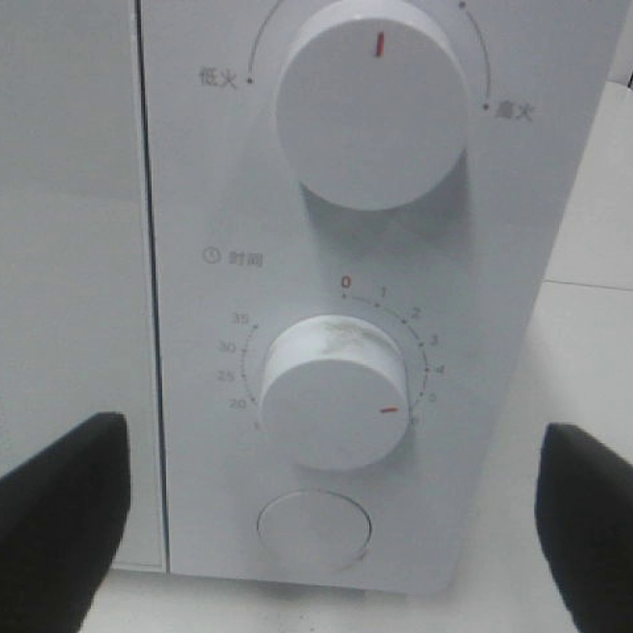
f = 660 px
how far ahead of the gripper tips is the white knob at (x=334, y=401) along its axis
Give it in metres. about 0.035 m
